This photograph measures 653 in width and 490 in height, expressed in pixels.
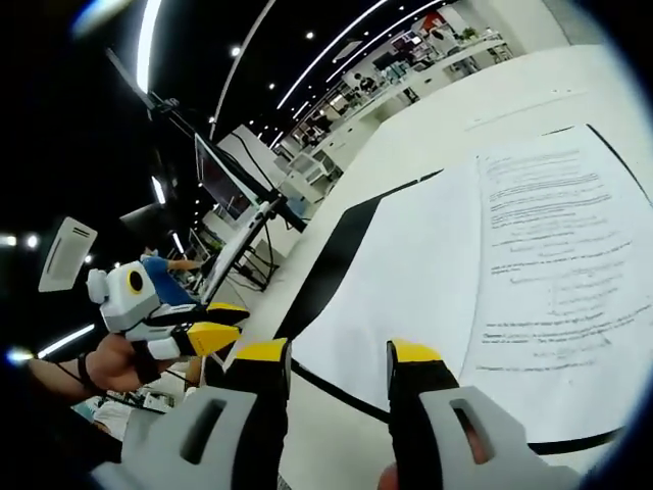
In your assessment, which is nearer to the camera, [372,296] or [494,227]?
[494,227]

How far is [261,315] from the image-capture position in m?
0.42

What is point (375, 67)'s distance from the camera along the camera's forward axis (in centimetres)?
388.8

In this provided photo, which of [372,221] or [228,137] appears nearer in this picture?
[372,221]

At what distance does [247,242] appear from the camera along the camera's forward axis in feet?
1.48

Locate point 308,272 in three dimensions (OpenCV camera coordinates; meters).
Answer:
(-0.047, 0.041, 0.393)

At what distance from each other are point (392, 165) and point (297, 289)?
0.33 metres

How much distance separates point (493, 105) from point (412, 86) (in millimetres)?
1938

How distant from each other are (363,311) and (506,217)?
0.17m

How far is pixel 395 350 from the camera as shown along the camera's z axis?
91 mm

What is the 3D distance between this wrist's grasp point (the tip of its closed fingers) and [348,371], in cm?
6.9

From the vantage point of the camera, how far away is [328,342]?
0.22 meters

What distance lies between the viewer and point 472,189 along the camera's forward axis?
200 mm

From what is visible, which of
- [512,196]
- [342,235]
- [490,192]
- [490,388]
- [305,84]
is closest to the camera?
[490,388]

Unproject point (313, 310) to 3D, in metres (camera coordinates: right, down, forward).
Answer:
(-0.029, 0.085, 0.293)

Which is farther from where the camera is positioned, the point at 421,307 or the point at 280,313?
the point at 280,313

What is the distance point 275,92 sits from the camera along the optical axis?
3.99m

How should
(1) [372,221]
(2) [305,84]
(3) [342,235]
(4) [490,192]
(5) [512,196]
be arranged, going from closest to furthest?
(5) [512,196] < (4) [490,192] < (1) [372,221] < (3) [342,235] < (2) [305,84]

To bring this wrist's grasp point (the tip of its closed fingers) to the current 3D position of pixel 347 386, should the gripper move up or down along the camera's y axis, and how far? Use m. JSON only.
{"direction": "down", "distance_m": 0.058}

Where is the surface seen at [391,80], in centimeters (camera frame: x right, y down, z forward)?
(139.2, -415.5, 394.2)

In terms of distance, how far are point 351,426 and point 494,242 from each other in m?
0.19

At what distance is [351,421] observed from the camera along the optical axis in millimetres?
137

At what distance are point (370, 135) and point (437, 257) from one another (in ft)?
8.27

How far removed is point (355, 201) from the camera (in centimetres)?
45.5

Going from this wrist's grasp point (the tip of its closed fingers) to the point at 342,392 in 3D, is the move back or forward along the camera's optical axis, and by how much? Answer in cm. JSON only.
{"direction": "forward", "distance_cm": 4.0}

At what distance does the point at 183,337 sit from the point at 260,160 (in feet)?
15.37

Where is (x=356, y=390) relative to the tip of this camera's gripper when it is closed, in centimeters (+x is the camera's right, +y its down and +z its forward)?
(1.5, 5.6, 2.7)
